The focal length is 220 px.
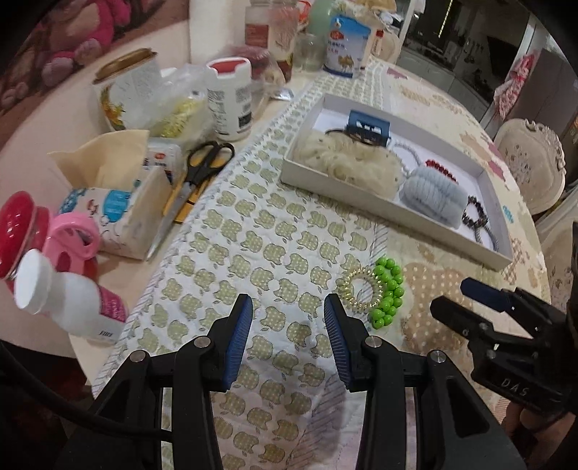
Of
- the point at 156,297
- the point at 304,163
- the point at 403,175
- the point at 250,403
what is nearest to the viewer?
the point at 250,403

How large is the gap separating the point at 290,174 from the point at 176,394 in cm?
20.9

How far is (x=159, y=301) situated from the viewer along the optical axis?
0.16 metres

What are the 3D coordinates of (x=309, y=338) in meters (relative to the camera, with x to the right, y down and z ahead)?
(0.016, 0.075, 0.164)

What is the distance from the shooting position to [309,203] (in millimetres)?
227

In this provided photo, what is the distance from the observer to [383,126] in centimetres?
27.4

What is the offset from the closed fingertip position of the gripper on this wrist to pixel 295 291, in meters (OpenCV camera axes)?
(0.006, 0.005, 0.051)

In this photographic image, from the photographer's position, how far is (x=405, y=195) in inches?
9.28

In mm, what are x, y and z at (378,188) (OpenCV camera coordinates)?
(88, -54, 202)

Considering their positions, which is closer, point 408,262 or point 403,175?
point 408,262

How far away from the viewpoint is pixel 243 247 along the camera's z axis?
0.640ft

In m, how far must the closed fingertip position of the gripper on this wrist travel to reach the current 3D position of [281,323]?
0.05

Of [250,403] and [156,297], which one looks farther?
[156,297]

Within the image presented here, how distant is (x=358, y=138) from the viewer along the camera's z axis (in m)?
0.23

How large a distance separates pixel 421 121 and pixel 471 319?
458mm

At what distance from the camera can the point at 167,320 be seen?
0.16 m

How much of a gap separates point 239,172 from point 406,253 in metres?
0.20

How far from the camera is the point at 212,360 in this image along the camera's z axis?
0.07 metres

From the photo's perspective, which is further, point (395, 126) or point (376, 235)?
point (395, 126)

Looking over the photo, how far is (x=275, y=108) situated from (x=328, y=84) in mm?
184

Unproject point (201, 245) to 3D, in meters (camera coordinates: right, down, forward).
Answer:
(-0.080, 0.002, 0.192)

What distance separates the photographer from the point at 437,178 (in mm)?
209

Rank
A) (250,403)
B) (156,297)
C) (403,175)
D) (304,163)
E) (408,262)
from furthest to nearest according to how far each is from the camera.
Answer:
(403,175), (304,163), (408,262), (156,297), (250,403)

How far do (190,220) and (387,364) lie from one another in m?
0.20

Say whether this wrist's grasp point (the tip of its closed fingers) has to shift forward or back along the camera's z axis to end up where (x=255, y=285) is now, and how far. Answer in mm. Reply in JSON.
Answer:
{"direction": "forward", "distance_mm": 50}

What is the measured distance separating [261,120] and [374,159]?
0.590 ft

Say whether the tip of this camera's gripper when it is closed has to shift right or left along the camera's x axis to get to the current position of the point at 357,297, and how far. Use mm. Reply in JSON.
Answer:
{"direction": "right", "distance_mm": 60}
